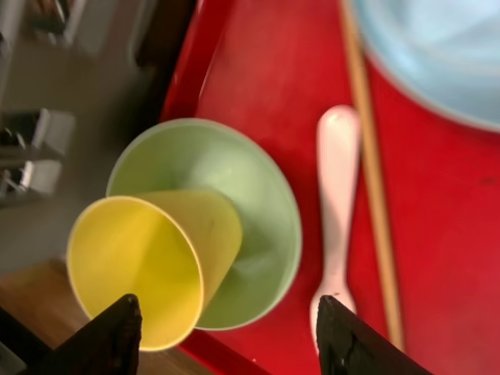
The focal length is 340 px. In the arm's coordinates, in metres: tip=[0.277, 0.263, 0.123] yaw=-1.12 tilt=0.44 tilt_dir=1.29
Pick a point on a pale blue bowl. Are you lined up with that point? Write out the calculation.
Pale blue bowl: at (473, 60)
Where the gripper would land: (289, 223)
Error right in the image ≈ 0.084 m
Error up in the image ≈ 0.086 m
Image right, in the arm's axes = (cos(yaw), sin(yaw)) = (cos(-1.12), sin(-1.12)) = (0.436, -0.900)
Image up, in the arm's axes = (-sin(yaw), cos(yaw)) = (0.900, 0.436)
Move = error right × image right + error up × image up = 0.084 × (0.436, -0.900) + 0.086 × (0.900, 0.436) = (0.114, -0.038) m
New position = tip + move = (0.277, 0.263) + (0.114, -0.038) = (0.391, 0.225) m
Length of the move = √(0.114² + (-0.038)²) = 0.120 m
Lined up (within 0.02 m)? 0.120 ≥ 0.02, so no
